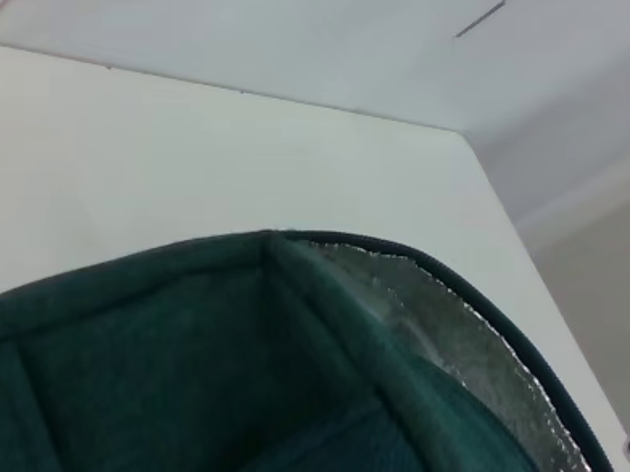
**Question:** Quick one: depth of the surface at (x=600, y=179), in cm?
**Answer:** 141 centimeters

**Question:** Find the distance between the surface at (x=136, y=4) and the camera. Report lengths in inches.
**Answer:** 21 inches

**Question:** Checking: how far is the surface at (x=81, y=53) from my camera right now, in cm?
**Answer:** 57 centimeters

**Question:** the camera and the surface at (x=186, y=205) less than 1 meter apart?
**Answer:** Yes

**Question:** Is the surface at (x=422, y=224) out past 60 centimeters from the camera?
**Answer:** Yes

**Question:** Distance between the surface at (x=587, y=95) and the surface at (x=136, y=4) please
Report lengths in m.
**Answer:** 0.62 meters

